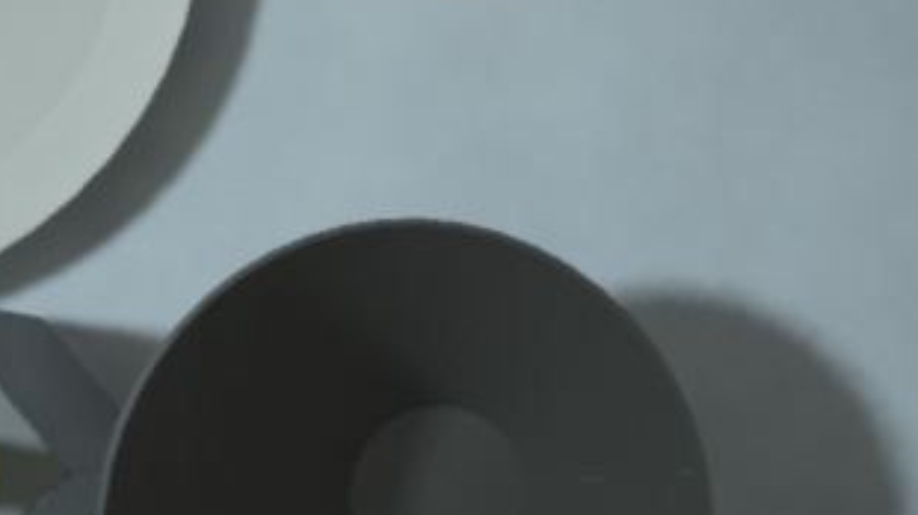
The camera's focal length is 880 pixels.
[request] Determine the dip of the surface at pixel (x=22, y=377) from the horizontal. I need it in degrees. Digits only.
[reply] 90
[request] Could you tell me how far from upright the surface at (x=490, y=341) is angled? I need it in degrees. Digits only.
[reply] 34
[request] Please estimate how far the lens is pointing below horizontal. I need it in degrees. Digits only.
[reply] 79
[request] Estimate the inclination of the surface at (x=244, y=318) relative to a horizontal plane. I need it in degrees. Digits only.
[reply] 58
